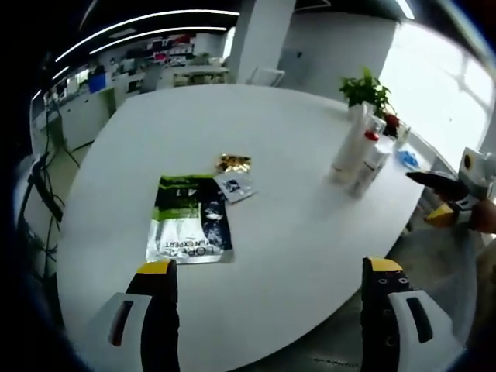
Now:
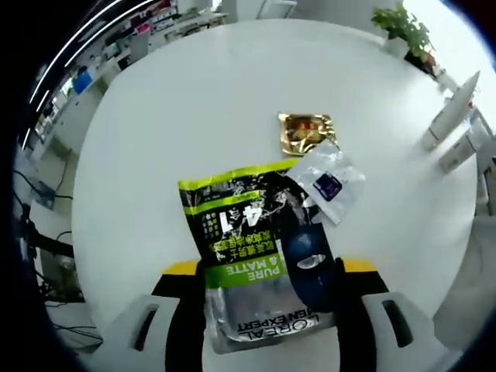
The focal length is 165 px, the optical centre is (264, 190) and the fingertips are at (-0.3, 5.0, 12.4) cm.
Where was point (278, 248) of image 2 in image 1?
[198, 206]
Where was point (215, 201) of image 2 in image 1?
[176, 185]
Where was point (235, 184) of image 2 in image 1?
[188, 180]
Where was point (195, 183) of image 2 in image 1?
[169, 177]
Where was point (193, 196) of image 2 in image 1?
[166, 182]
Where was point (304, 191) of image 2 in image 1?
[219, 187]
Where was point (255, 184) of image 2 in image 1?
[197, 181]
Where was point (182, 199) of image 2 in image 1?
[160, 182]
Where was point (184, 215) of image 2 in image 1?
[157, 189]
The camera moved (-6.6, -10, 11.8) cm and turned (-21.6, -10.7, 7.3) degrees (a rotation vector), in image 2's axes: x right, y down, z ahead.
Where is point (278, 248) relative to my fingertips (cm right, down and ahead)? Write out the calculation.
In image 1: (198, 206)
Lens distortion: small
With the camera's turn undone = (198, 206) rotated by (21.6, 10.7, -7.3) degrees = (229, 150)
Shift in y = 150 - 248 = -98 px
Pixels from centre = 150 - 190 = -40 px
Depth = (focal length × move down - pixels from centre × move ahead) / shift = (165 × (-10) - (-40) × 11.8) / (-98) = (-1650 - (-472)) / (-98) = -1178 / (-98) = 12.0 cm
Right of the camera ≈ 1.1 cm
Down from the camera ≈ 4.4 cm
From the fingertips = (right, down, depth) - fingertips = (1.1, 4.4, 12.0) - (-0.3, 5.0, 12.4) = (1.4, -0.6, -0.4) cm
Between the fingers? yes
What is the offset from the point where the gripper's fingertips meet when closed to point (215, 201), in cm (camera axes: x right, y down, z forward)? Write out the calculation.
In image 1: (176, 185)
Lens distortion: small
With the camera's turn undone = (176, 185) rotated by (21.6, 10.7, -7.3) degrees = (204, 132)
Shift in y = 132 - 201 = -69 px
Pixels from centre = 132 - 190 = -58 px
Depth = (focal length × move down - pixels from centre × move ahead) / shift = (165 × (-10) - (-58) × 11.8) / (-69) = (-1650 - (-684.4)) / (-69) = -965.6 / (-69) = 14.0 cm
Right of the camera ≈ -4.3 cm
Down from the camera ≈ 1.0 cm
From the fingertips = (right, down, depth) - fingertips = (-4.3, 1.0, 14.0) - (-0.3, 5.0, 12.4) = (-4.0, -4.0, 1.6) cm
Between the fingers? no
